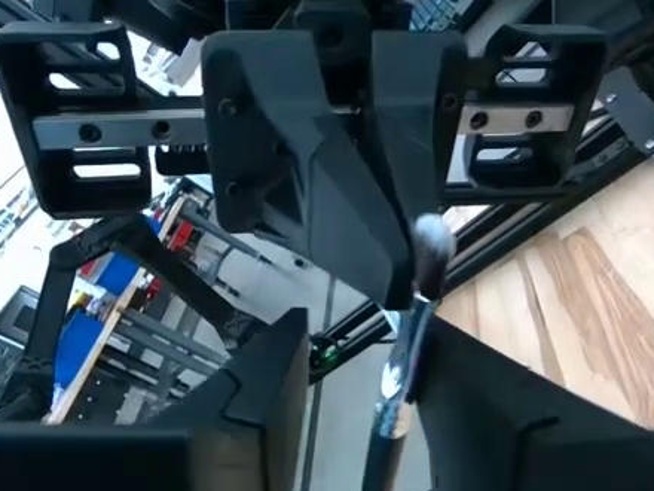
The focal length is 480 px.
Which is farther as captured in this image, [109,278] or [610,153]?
[109,278]

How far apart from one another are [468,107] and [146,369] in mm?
3661

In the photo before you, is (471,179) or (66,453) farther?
(471,179)

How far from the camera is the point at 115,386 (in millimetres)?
3368

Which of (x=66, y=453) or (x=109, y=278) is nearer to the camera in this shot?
(x=66, y=453)

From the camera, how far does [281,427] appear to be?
7.1 centimetres

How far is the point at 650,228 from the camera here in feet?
1.454

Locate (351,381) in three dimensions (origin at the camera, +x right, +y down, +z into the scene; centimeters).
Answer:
(11.3, 63.6, 225.7)

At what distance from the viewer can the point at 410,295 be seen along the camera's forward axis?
8.9 cm

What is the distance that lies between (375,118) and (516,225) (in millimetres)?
501

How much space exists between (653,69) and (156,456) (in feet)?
1.781

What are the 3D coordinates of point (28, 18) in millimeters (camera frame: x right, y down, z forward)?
(-280, -213, 441)

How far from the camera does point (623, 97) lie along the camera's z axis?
0.522 metres

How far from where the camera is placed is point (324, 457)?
6.902 feet

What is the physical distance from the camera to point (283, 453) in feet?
0.242

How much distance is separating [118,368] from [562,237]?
3.432 metres

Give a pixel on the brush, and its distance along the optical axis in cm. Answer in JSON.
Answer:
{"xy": [399, 378], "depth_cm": 9.6}

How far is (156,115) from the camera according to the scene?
0.142 metres
